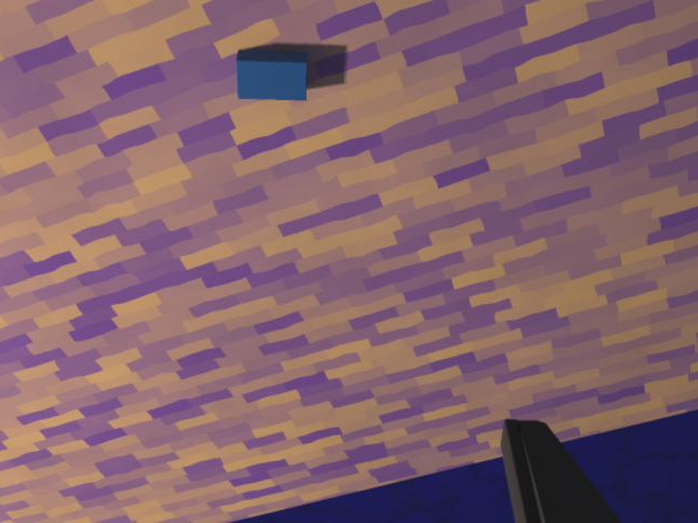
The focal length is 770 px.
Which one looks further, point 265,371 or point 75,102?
point 265,371

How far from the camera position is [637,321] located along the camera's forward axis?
19.20 inches

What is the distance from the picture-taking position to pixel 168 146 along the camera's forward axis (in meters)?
0.400

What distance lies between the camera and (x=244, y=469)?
567 mm

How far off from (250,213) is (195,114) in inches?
2.56

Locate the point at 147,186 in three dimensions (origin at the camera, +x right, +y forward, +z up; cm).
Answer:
(-10.9, 41.5, 4.0)

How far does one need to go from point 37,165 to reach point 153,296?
4.09 inches

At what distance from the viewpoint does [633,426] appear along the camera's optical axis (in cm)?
170.6

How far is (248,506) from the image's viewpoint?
0.595 m

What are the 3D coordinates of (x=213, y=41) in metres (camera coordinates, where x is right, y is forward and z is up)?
(-0.065, 0.366, 0.105)

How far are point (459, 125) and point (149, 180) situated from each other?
6.57 inches

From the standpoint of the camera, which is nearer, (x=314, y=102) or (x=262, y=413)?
(x=314, y=102)

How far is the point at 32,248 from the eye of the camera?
43.8cm

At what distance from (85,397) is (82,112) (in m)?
0.214

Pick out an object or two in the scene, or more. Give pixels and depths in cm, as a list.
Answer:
- block [272, 75]: 36.4 cm

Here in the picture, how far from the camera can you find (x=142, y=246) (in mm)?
439

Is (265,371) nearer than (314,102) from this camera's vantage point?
No

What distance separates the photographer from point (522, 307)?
477 mm
